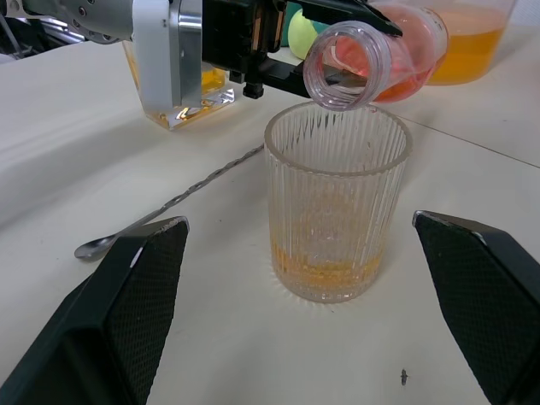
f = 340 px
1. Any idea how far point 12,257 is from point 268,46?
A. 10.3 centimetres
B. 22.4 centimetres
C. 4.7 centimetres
B
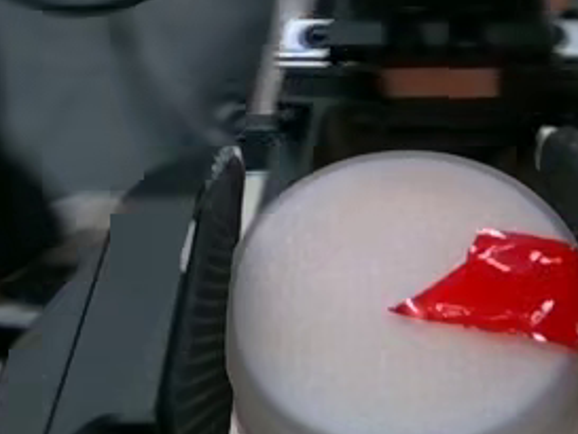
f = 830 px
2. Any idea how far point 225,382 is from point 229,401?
0.3 centimetres.
